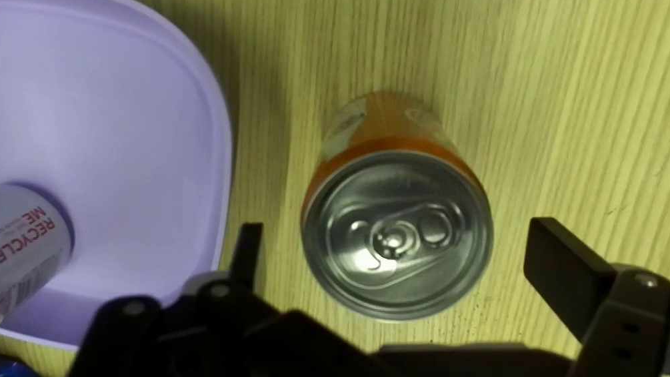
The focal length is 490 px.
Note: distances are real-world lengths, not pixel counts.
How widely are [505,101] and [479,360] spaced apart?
163 mm

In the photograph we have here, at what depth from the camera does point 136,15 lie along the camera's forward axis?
0.205m

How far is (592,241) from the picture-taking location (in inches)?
9.83

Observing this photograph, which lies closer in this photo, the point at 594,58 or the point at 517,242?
the point at 594,58

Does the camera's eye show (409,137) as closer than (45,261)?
Yes

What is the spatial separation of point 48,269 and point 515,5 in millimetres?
255

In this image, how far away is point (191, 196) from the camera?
9.85 inches

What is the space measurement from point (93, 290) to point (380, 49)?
20.6cm

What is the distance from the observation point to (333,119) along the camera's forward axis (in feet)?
0.771

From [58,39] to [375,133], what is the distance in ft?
0.573

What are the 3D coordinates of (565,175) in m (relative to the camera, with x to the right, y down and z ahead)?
(0.109, -0.006, 0.239)

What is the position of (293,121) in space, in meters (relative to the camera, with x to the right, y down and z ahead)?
(-0.021, -0.033, 0.237)

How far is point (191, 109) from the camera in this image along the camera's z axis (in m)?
0.235

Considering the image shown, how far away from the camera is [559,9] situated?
216 mm

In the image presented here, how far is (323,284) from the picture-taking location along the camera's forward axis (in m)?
0.150

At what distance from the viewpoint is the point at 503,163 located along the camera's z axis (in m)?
0.239

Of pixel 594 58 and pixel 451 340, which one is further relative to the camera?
pixel 451 340

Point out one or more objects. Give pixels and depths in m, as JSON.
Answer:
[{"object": "lid", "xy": [397, 237], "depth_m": 0.140}, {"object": "purple plate", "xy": [73, 117], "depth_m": 0.239}]
